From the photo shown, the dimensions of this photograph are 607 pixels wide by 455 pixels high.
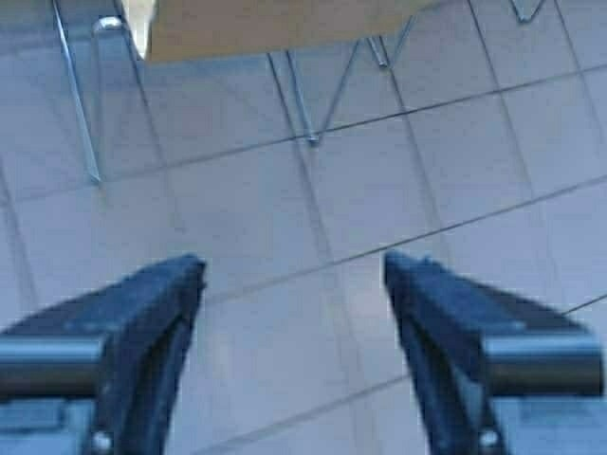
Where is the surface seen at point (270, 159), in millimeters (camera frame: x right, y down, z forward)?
(-72, -178, 1307)

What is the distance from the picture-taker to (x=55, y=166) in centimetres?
115.4

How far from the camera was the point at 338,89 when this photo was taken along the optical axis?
136.2 cm

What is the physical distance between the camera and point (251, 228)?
4.185ft

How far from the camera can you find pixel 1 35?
3.784ft

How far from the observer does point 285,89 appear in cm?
134.1

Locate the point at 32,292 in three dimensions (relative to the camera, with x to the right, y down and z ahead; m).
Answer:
(-0.483, 0.083, 1.116)

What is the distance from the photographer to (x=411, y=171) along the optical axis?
137.1 cm

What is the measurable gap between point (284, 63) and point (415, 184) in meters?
0.386

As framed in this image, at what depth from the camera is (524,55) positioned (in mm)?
1497

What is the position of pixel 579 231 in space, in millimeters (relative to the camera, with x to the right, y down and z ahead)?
(642, -32, 1483)

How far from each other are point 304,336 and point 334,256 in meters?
0.178

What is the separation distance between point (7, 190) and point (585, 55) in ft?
4.473

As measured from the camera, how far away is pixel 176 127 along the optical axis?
4.094 ft

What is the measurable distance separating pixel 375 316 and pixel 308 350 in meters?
0.164

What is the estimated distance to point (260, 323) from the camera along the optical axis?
1.257m

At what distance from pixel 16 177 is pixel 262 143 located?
472 mm

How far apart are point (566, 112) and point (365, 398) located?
84.4 centimetres
